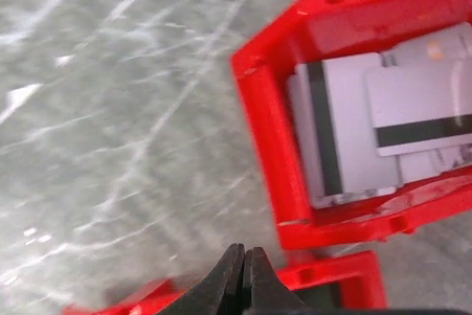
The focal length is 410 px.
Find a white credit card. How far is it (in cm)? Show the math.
Position in the image: (434, 105)
Endpoints: (428, 63), (441, 147)
Span in the image = √((441 − 428)² + (147 − 63)²) = 85 px
Actual span ≈ 5.4 cm
Depth = focal length × actual span / span in the image = 410 × 5.4 / 85 = 26.0 cm
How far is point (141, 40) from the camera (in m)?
0.274
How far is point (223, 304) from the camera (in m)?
0.094
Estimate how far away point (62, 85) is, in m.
0.274
